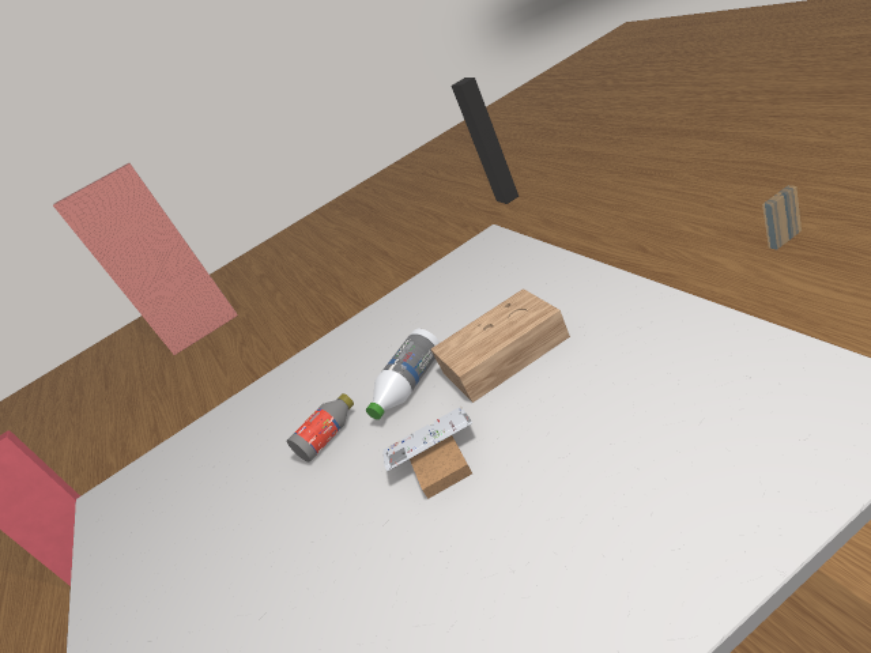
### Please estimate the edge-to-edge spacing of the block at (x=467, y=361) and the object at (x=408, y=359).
0.021 metres.

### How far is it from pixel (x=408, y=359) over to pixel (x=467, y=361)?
0.128 metres.

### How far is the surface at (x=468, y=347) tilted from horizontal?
0°.

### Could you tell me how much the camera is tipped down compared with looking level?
30°.

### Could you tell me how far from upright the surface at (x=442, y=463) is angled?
90°.

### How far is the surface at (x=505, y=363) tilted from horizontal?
90°.

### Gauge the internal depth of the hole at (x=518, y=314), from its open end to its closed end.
0.003 metres.

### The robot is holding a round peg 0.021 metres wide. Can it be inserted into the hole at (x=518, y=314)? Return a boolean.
True

